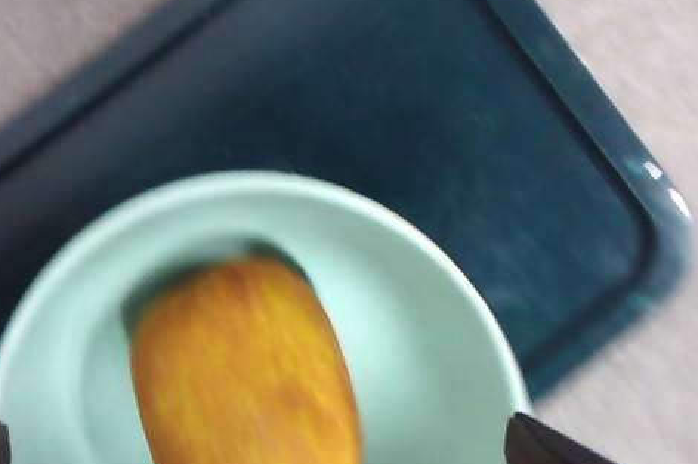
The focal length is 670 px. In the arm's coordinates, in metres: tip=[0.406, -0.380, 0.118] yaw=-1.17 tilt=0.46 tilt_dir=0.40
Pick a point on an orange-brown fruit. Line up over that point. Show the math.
Orange-brown fruit: at (247, 413)
Going straight down, the gripper lands at: (265, 413)
Error right in the picture: about -0.005 m
Error up in the picture: about 0.001 m
Picture right, in the arm's axes = (cos(yaw), sin(yaw)) = (cos(-1.17), sin(-1.17)) = (0.390, -0.921)
Picture up, in the arm's axes = (-sin(yaw), cos(yaw)) = (0.921, 0.390)
Move = error right * picture right + error up * picture up = -0.005 * (0.390, -0.921) + 0.001 * (0.921, 0.390) = (-0.001, 0.005) m
New position = tip + move = (0.406, -0.380) + (-0.001, 0.005) = (0.405, -0.375) m
Length of the move = sqrt((-0.001)^2 + 0.005^2) = 0.005 m
Lined up already (within 0.02 m)? 0.005 < 0.02, so yes
